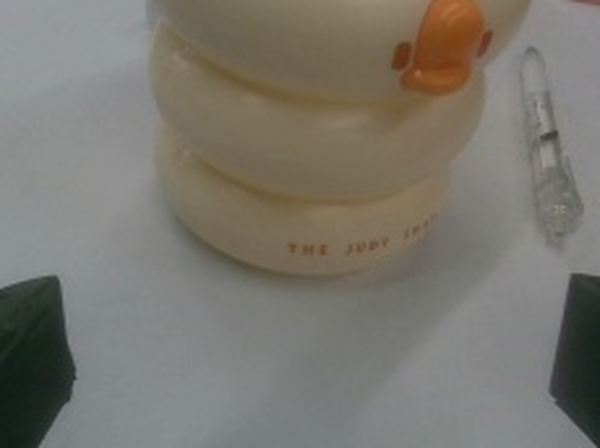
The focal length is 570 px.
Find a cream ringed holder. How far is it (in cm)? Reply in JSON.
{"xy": [330, 110], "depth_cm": 14.1}
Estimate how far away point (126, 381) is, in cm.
16.1
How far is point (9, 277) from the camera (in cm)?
18.2
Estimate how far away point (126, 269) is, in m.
0.188
